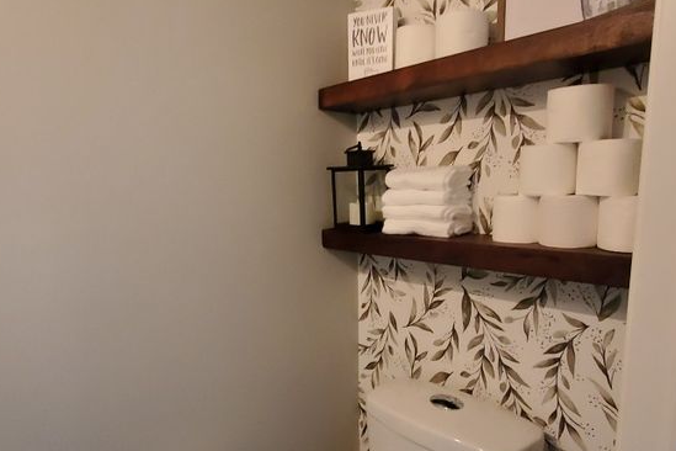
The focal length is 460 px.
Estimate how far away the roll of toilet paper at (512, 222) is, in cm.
102.6
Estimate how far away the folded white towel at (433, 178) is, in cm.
118.5
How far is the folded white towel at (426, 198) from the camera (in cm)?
119.1
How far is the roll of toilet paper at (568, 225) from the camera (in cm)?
93.0
